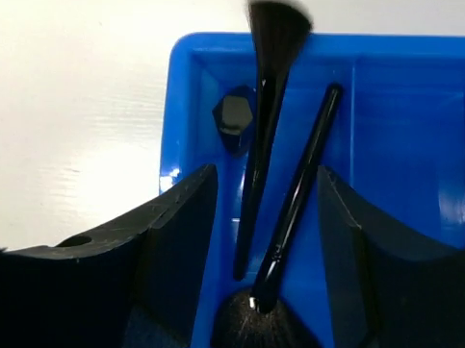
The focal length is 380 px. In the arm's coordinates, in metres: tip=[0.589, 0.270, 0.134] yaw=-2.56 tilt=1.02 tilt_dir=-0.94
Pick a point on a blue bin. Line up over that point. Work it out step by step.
Blue bin: pixel (422, 142)
Spot straight below the gripper: (284, 176)
Error right in the picture ~ 0.090 m
Error up in the picture ~ 0.022 m
Picture right, in the arm's axes = (cos(yaw), sin(yaw)) = (cos(-2.56), sin(-2.56)) = (-0.836, -0.549)
Picture up, in the arm's axes = (-sin(yaw), cos(yaw)) = (0.549, -0.836)
Move = error right * picture right + error up * picture up = 0.090 * (-0.836, -0.549) + 0.022 * (0.549, -0.836) = (-0.063, -0.068) m
Goal = tip + move = (0.589, 0.270) + (-0.063, -0.068) = (0.526, 0.202) m
Length of the move = sqrt((-0.063)**2 + (-0.068)**2) = 0.093 m
Lined up already (within 0.02 m)? 0.093 >= 0.02, so no
